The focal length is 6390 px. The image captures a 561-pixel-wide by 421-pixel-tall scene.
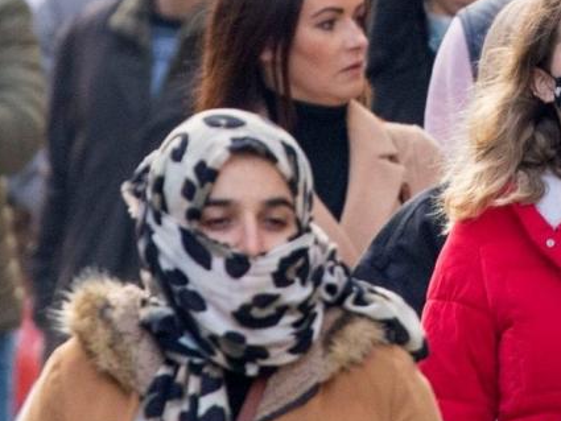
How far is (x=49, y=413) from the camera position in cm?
1032

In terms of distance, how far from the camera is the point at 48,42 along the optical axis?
2199cm

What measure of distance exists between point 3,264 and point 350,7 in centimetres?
353

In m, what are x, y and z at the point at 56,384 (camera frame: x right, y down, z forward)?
(-0.36, 0.28, 10.34)

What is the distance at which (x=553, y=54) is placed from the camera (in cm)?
1285

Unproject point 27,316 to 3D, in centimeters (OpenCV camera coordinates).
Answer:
(-90, 38, 2276)

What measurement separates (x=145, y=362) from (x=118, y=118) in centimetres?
908

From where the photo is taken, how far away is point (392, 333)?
1046cm

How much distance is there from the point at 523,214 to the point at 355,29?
2.85m

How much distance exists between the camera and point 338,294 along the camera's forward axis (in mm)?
10393

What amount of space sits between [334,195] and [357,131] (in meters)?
0.20

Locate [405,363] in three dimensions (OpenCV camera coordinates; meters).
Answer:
(0.20, 0.25, 10.44)

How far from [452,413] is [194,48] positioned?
6.65 m

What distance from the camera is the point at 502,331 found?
12.4 meters

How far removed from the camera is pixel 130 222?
64.1ft

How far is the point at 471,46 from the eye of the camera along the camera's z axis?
52.1ft

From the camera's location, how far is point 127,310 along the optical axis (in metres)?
10.5

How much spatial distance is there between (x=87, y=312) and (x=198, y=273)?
25 cm
